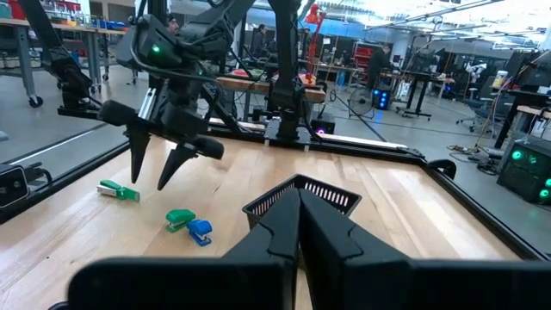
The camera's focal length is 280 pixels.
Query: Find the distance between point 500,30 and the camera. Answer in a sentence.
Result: The camera is separated from point 500,30 by 160.3 inches.
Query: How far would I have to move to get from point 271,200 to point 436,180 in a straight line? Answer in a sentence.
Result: Point 271,200 and point 436,180 sit about 18.6 inches from each other.
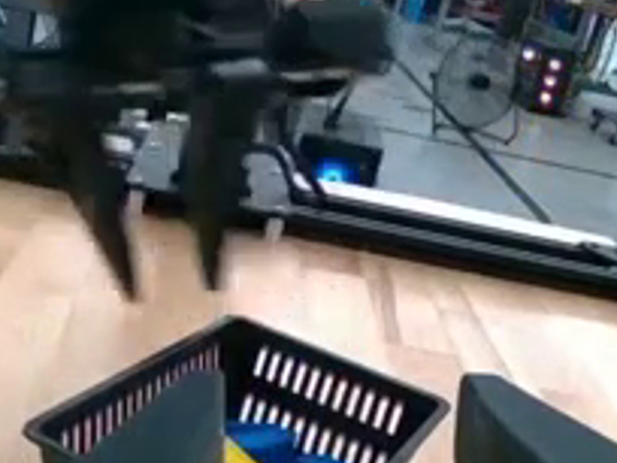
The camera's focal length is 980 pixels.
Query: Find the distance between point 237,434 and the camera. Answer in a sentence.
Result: The camera is separated from point 237,434 by 16.9 inches.
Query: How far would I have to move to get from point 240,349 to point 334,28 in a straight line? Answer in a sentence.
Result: Point 240,349 and point 334,28 sit about 6.5 inches from each other.
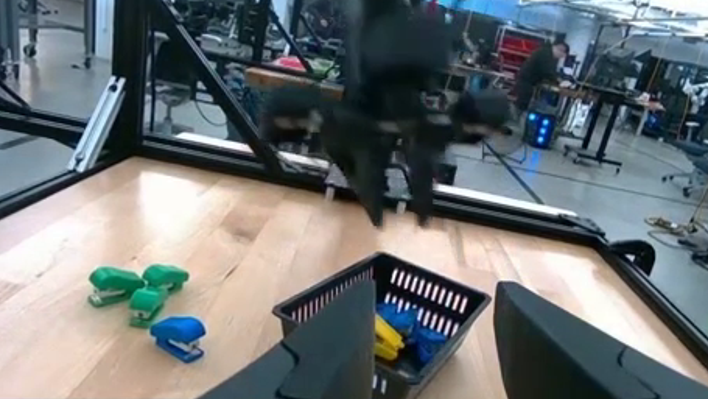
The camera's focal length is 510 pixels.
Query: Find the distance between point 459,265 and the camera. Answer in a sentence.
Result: The camera is separated from point 459,265 by 23.8 inches.
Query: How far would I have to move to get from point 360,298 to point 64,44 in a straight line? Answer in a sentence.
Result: Point 360,298 and point 64,44 sit about 220.8 inches from each other.
